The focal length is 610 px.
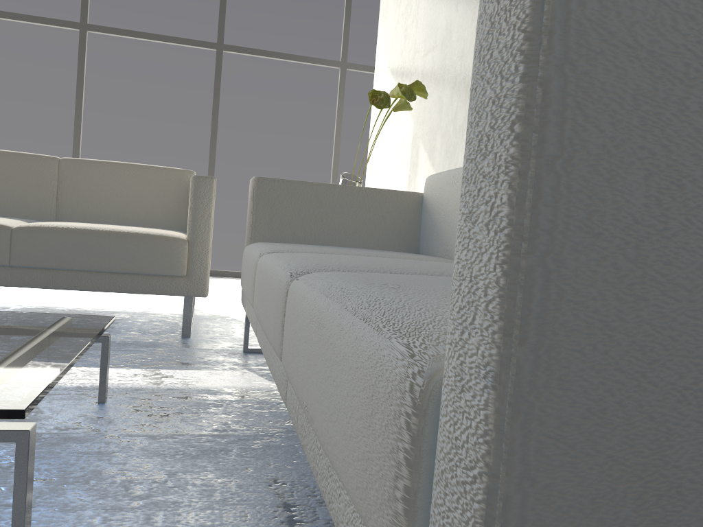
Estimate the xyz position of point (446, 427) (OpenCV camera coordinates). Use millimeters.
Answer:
(51, 87, 325)

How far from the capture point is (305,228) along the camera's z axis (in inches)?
80.8

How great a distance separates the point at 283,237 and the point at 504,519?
5.89ft

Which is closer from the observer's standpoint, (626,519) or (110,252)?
(626,519)

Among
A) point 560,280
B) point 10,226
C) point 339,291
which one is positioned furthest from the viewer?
point 10,226

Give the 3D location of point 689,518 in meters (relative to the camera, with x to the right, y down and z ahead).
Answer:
(0.17, 0.13, 0.30)

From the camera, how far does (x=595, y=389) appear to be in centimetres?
28

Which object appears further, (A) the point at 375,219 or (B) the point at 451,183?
(A) the point at 375,219

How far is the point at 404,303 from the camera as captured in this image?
50 cm

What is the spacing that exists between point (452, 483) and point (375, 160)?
344 centimetres

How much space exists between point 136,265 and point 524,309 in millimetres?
2035

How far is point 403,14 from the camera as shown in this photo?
3319 mm

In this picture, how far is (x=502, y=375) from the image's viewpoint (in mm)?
278

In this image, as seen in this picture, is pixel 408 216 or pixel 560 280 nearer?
pixel 560 280

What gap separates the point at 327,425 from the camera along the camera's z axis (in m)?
0.54

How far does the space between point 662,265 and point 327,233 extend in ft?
5.91

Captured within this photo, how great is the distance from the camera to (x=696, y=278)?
0.29 metres

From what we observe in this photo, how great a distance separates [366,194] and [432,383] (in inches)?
69.4

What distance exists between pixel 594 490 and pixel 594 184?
0.14 metres

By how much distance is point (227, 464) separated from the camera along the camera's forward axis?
3.56 feet

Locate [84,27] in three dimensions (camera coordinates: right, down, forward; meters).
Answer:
(-1.92, -1.69, 4.37)

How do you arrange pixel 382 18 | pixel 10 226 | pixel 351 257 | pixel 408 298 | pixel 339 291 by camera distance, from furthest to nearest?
pixel 382 18 → pixel 10 226 → pixel 351 257 → pixel 339 291 → pixel 408 298

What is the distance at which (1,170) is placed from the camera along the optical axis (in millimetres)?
2554
